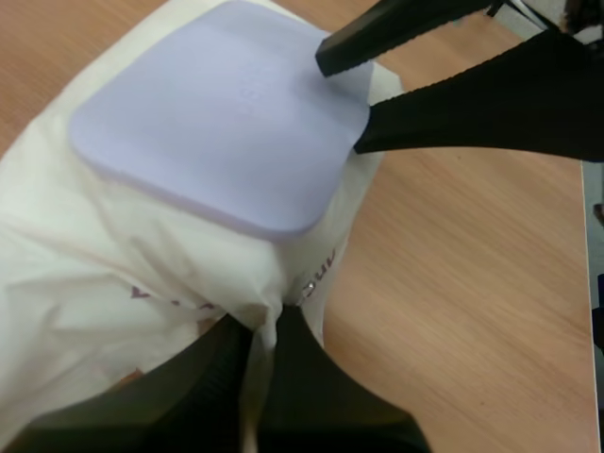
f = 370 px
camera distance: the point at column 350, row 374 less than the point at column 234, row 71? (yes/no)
No
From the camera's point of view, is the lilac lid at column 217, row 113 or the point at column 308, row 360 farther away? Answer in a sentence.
Of the point at column 308, row 360 and the lilac lid at column 217, row 113, the one farther from the camera is the lilac lid at column 217, row 113.
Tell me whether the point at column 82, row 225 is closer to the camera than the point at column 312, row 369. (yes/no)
No
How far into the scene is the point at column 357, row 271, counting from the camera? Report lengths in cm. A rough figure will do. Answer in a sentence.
In camera coordinates, the point at column 357, row 271 has a depth of 20 cm.
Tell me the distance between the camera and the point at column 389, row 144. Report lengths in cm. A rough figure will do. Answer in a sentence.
In camera coordinates, the point at column 389, row 144 has a depth of 12 cm.
